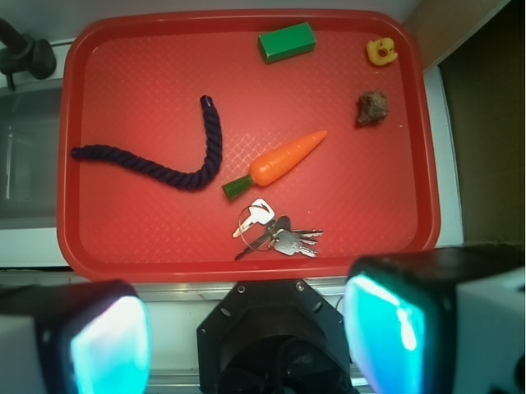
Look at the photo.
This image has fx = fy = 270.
> To place the keys at the yellow duck, which direction across the image would it travel, left or right?
Right
> To bring the red tray at pixel (90,73) to the toy carrot, is the motion to the right or to the left in the image?
Right
> From the camera's view, to reach the keys, which way must the rock travel horizontally?
Left
> On screen, must the rock move down or up to reach the keys?
Down
> Vertically in the image, from the keys to the toy carrot: up or down?
Up
> Is the yellow duck less than 1.6 centimeters wide? Write 1 for yes and 0 for no.
0
